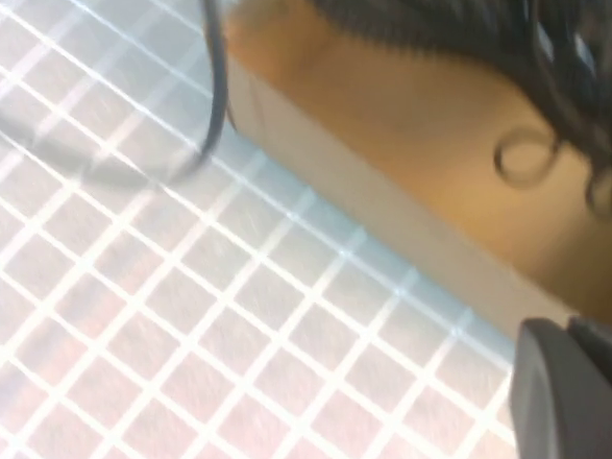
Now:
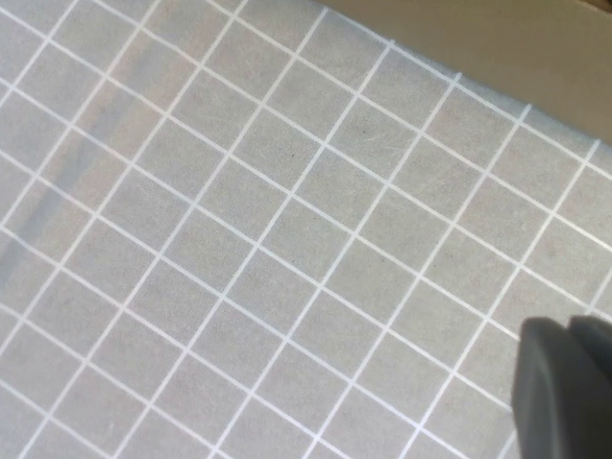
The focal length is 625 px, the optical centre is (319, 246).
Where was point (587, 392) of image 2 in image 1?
on the gripper
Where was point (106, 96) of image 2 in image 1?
[120, 240]
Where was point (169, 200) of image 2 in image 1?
[167, 340]
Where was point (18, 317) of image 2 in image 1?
[14, 444]
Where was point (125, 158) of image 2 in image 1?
[131, 298]
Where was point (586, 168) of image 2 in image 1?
hidden
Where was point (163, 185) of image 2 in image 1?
[163, 325]
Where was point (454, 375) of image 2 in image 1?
out of view
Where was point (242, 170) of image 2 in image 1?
[237, 316]
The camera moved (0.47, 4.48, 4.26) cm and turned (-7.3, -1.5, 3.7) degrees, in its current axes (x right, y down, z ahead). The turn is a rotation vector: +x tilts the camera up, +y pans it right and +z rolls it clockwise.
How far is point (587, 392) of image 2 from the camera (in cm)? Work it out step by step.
In image 1: it moves with the camera, so can't triangulate
Depth ≈ 8.4 cm
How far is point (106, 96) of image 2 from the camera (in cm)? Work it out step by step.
In image 1: (120, 240)
Lens distortion: small
Corrected for the turn = (120, 240) rotated by (7.3, 1.5, -3.7) degrees = (134, 173)
Parallax in y = 173 − 96 = 77 px
Pixels from centre = 173 − 246 = -73 px
Depth = (focal length × move down − pixels from centre × move ahead) ÷ parallax = (625 × 4.48 − (-73) × 4.26) ÷ 77 = (2800 − (-310.98)) ÷ 77 = 3110.98 ÷ 77 = 40.4 cm
